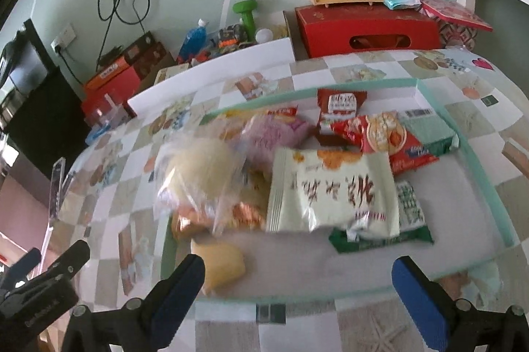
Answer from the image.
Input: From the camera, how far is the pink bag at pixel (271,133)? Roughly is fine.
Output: Around 19 centimetres.
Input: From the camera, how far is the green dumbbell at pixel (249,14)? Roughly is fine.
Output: Around 50 centimetres.
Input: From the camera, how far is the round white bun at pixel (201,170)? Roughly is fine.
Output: Around 14 centimetres.
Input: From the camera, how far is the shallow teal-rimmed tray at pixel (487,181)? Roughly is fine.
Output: Around 15 centimetres.
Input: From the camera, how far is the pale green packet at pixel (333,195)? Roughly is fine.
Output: Around 15 centimetres.
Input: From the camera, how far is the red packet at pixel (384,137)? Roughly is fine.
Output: Around 16 centimetres.
